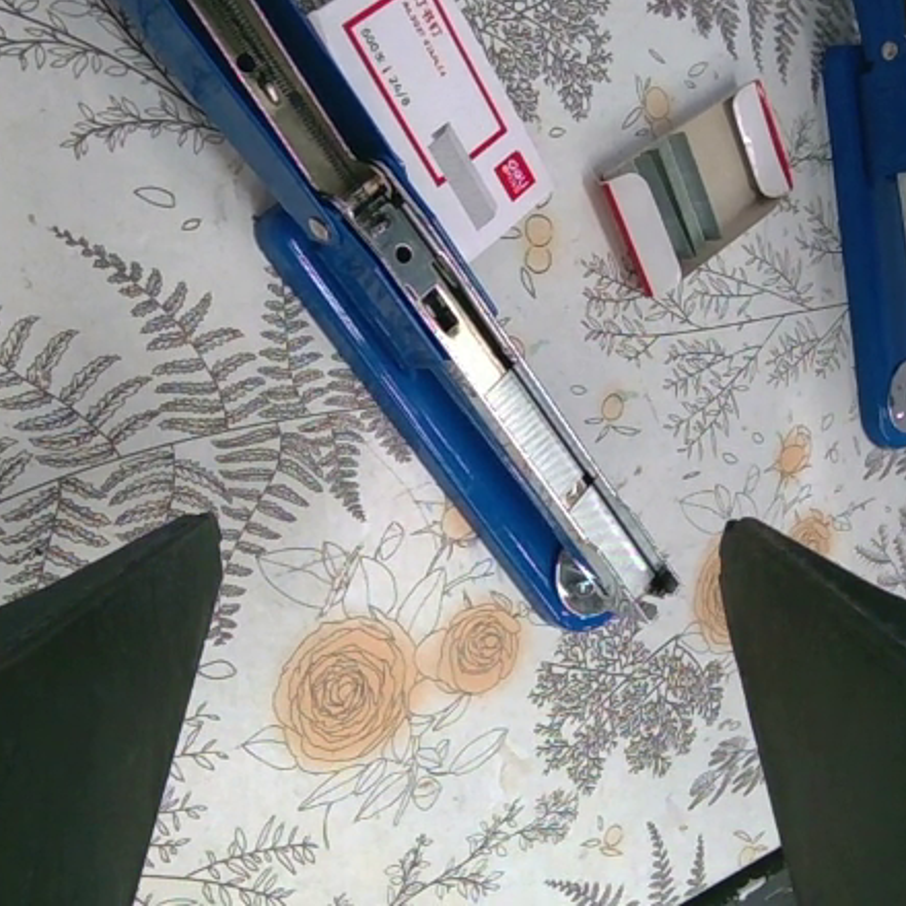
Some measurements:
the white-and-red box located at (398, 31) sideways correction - Left 1.8 cm.
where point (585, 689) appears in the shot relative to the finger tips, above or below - Below.
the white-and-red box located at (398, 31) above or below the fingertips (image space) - Above.
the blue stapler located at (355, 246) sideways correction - Left 2.5 cm.
